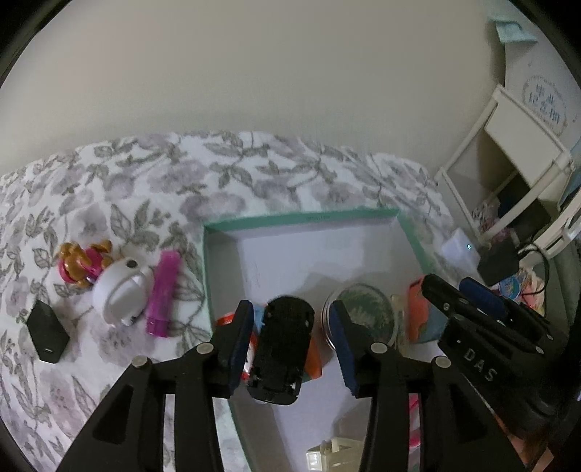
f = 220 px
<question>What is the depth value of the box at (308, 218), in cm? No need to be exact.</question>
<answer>22 cm</answer>
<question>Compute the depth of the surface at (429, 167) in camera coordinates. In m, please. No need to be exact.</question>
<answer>0.42 m</answer>
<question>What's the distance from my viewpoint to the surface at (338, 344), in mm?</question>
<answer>92 mm</answer>
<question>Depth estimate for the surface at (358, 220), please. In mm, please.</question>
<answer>250 mm</answer>
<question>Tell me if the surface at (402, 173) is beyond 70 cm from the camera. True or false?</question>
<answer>False</answer>
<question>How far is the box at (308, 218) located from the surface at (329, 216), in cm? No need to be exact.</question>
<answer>2 cm</answer>
